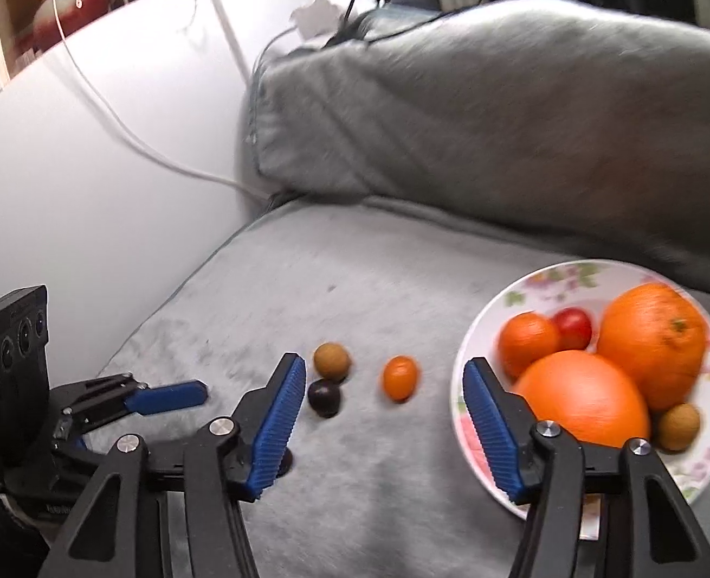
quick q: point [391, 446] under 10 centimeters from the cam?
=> No.
